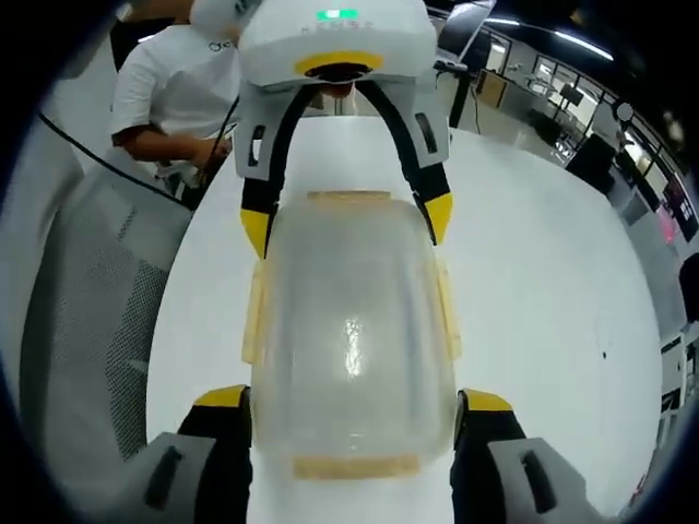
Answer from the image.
I'd like to know which is nearer the camera: point (465, 272) or point (320, 180). Reply in plain English.

Closer: point (465, 272)

For this image, determine the depth of point (437, 204). Reply in plain English.

14.3 cm, roughly.

Looking at this photo, what's the depth of point (528, 281)? Reply in plain English.

Roughly 21.6 cm.

Which one is more in the foreground, point (517, 164) or point (305, 441)? Reply in plain English.

Point (305, 441), I think.

Give me the direct distance from point (305, 441) to point (217, 275). Reply in plain English.

I get 17.7 cm.

What's the range from the camera to point (217, 275)? Reply in plain English.

Close to 20.9 cm.

Tell me how far it is between point (320, 180) and point (517, 164). Reply in plain English.

Close to 42.1 cm.

